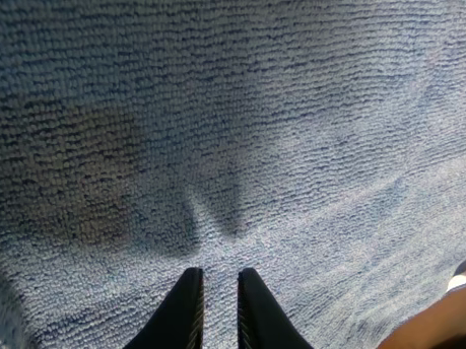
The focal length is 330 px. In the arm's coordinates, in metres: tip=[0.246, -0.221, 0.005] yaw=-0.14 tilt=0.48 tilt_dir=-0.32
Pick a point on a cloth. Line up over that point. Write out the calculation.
Cloth: at (150, 130)
Spot straight below the gripper: (199, 260)
Offset right in the picture ≈ -0.011 m
Offset up in the picture ≈ 0.046 m
Picture right, in the arm's axes = (cos(yaw), sin(yaw)) = (cos(-0.14), sin(-0.14)) = (0.990, -0.140)
Picture up, in the arm's axes = (-sin(yaw), cos(yaw)) = (0.140, 0.990)
Move = offset right * picture right + offset up * picture up = -0.011 * (0.990, -0.140) + 0.046 * (0.140, 0.990) = (-0.004, 0.047) m
New position = tip + move = (0.246, -0.221) + (-0.004, 0.047) = (0.242, -0.174) m
Distance to move = sqrt((-0.004)^2 + 0.047^2) = 0.047 m
Lined up already (within 0.02 m)? 0.047 >= 0.02, so no
